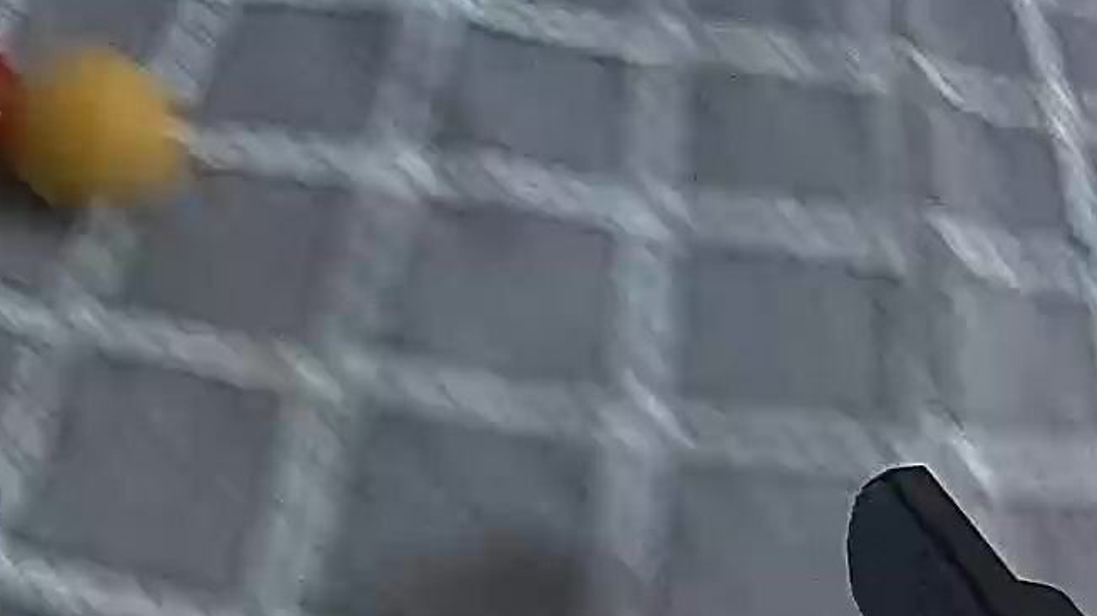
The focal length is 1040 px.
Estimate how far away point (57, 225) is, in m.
0.161
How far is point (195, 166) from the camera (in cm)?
16.8
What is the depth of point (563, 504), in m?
0.133
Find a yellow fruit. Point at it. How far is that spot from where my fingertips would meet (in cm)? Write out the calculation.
Where the fingertips would meet: pixel (425, 456), depth ≈ 12.9 cm
Yellow fruit: pixel (91, 128), depth ≈ 15.2 cm
Ahead = object depth − fingertip depth = 15.2 − 12.9 = 2.3 cm
Right of the fingertips ≈ -5.1 cm
Down from the fingertips ≈ -4.3 cm
Straight-line distance = √(ahead² + right² + down²) = √(2.3² + (-5.1)² + (-4.3)²) = 7.1 cm
